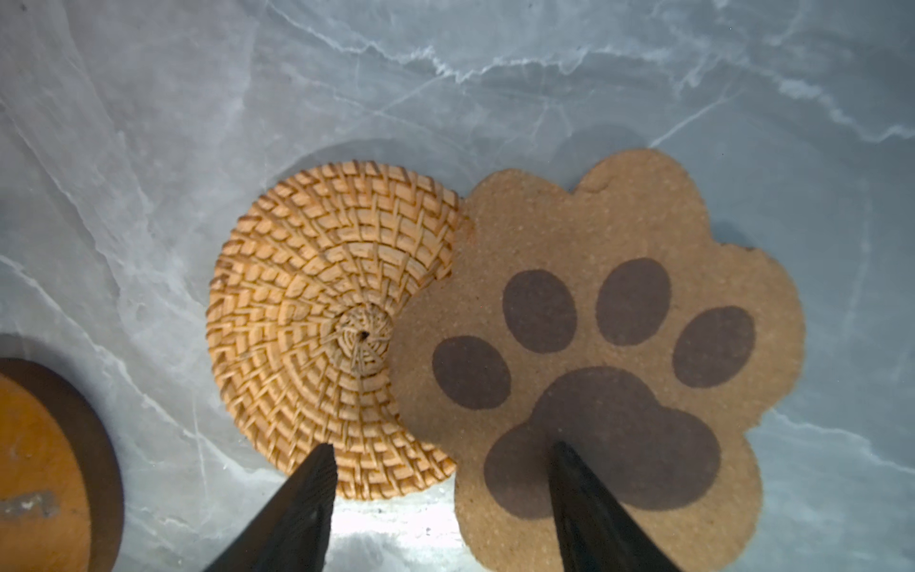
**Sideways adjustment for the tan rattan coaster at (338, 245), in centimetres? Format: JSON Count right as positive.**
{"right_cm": -3.5}

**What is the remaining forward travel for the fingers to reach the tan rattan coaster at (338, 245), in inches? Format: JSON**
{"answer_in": 1.6}

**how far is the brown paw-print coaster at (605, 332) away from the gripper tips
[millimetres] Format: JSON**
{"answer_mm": 59}

